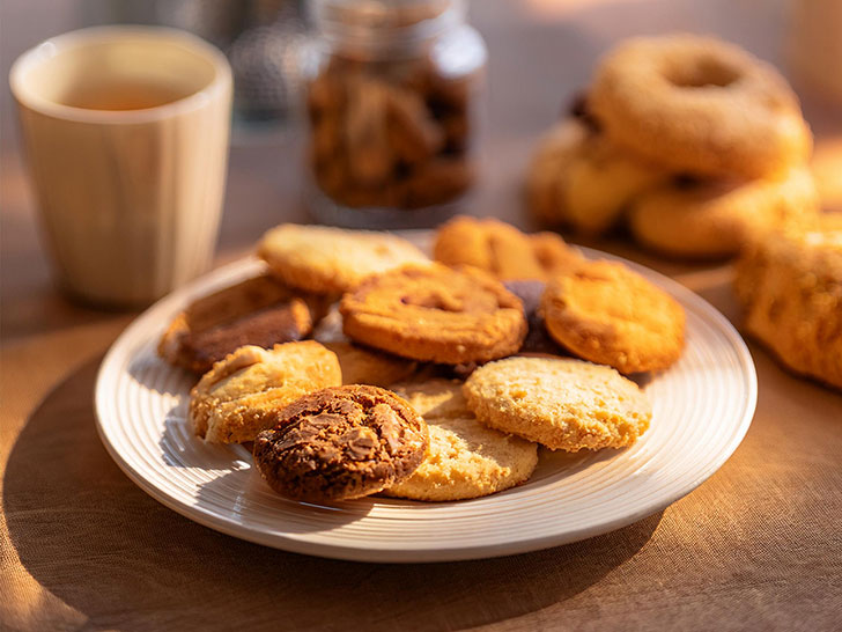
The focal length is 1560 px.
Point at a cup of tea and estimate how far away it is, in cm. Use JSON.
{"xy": [125, 156], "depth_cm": 60.5}
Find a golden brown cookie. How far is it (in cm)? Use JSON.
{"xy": [560, 402], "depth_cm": 50.4}
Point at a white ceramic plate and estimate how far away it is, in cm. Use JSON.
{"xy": [429, 529], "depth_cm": 47.5}
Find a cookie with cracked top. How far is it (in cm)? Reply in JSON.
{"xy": [436, 314], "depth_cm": 54.2}
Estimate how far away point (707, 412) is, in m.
0.528
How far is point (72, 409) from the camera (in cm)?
57.8
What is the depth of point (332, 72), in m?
0.675
